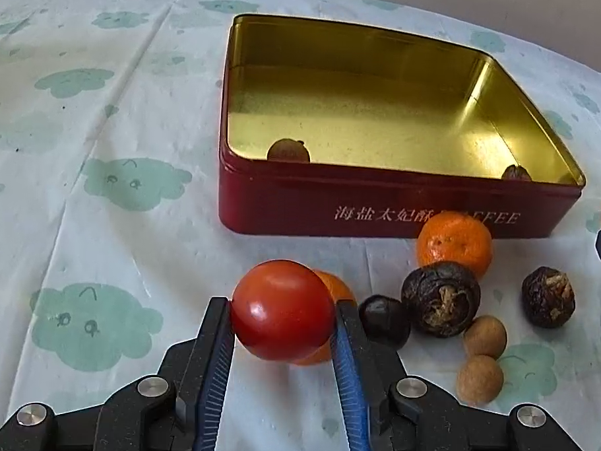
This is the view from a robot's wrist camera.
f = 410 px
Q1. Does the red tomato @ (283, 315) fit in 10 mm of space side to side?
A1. No.

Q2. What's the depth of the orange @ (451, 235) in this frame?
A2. 191 mm.

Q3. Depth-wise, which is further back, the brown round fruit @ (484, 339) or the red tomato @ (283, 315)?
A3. The brown round fruit.

